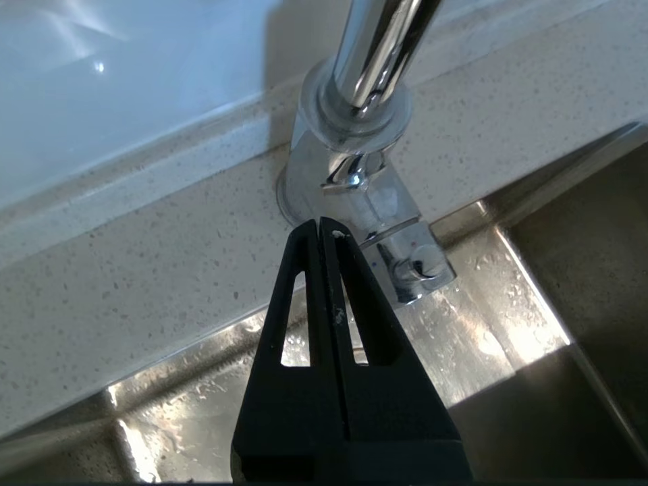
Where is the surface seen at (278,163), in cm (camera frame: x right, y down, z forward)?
(-3.4, -5.9, 32.6)

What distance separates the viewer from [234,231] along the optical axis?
304mm

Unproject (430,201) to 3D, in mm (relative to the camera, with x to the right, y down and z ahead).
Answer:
(72, -28, 307)

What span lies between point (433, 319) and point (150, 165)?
1.161 feet

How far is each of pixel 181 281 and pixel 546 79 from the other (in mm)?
322

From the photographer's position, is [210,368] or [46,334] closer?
[46,334]

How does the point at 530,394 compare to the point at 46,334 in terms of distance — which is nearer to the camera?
the point at 46,334

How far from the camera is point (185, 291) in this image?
28.3 centimetres

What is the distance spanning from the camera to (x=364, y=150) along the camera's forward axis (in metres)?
0.186

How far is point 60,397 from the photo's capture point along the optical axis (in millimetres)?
249

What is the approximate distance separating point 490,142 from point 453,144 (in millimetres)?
27

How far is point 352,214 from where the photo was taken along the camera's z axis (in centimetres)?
21.5

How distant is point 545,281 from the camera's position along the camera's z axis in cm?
52.0

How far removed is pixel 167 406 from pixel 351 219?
0.365 m

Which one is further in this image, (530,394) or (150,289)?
(530,394)

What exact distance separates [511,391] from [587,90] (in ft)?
1.010

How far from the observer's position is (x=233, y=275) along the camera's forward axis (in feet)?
0.945

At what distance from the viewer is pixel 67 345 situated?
0.264 metres

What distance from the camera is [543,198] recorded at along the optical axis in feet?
1.546

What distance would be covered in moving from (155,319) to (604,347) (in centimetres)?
45.0

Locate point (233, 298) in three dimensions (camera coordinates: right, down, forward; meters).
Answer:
(-0.059, 0.036, 0.280)
